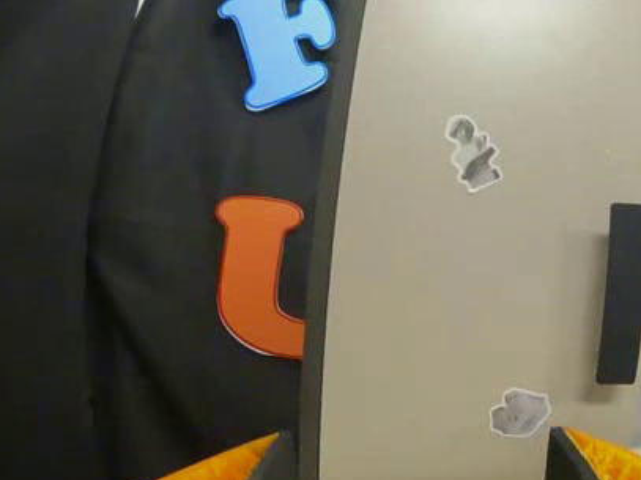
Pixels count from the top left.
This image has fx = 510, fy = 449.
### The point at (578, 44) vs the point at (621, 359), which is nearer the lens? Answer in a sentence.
It looks like the point at (621, 359) is nearer.

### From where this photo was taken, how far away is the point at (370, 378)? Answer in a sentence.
The point at (370, 378) sits about 0.346 metres away.

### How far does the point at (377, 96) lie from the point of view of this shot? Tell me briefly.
Approximately 0.351 metres.

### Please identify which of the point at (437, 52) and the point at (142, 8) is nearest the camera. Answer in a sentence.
The point at (437, 52) sits closer.

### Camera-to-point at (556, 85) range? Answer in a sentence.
The depth is 0.322 metres.

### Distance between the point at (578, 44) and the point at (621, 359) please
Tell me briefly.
0.267 metres or so.

